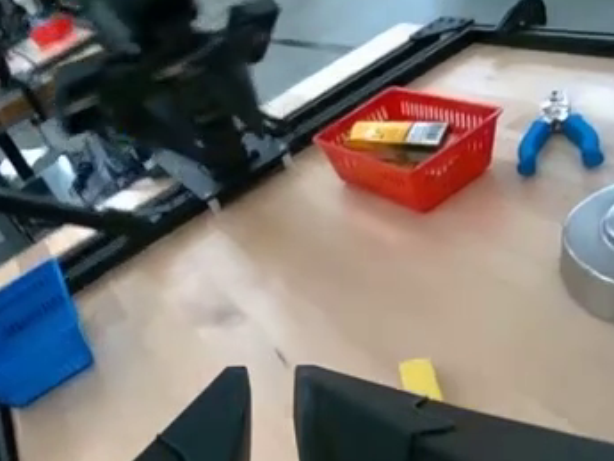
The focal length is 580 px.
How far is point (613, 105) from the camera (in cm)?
54.3
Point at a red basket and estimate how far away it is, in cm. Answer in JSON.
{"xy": [422, 184], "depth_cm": 51.2}
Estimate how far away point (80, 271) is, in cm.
68.2
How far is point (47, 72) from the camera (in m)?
1.75
